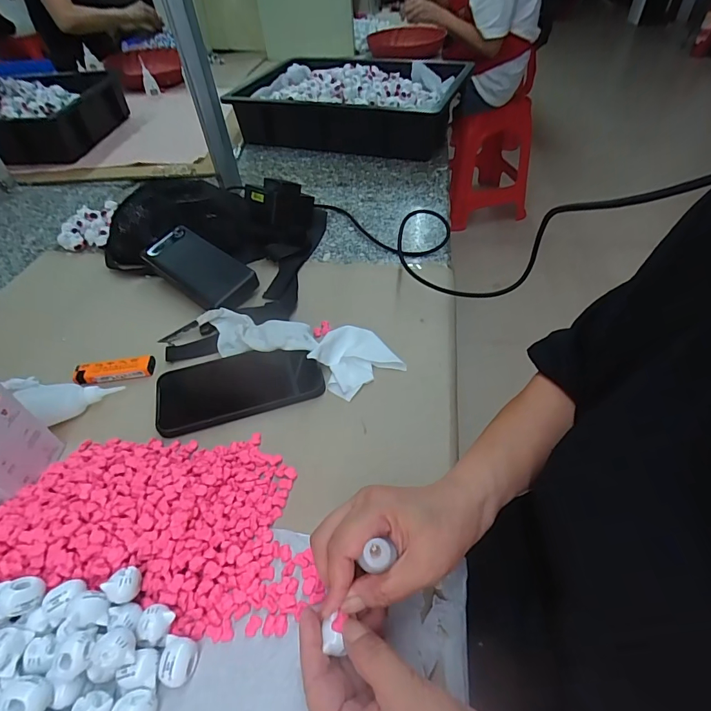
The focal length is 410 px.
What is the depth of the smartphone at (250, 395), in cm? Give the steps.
Opposite edges: (155, 409), (321, 366)
Actual span across the line of sight ≈ 17.3 cm
Apparent span = √((321 − 155)² + (409 − 366)²) = 171 px
Depth = focal length × actual span / apparent span = 410 × 17.3 / 171 = 41.5 cm
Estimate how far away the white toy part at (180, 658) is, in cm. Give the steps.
Opposite edges: (185, 637), (170, 688)
Actual span across the line of sight ≈ 3.4 cm
Apparent span = √((185 − 170)² + (688 − 637)²) = 53 px
Depth = focal length × actual span / apparent span = 410 × 3.4 / 53 = 26.3 cm
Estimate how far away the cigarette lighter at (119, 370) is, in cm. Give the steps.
Opposite edges: (73, 376), (155, 365)
Actual span across the line of sight ≈ 8.9 cm
Apparent span = √((155 − 73)² + (376 − 365)²) = 83 px
Depth = focal length × actual span / apparent span = 410 × 8.9 / 83 = 44.0 cm
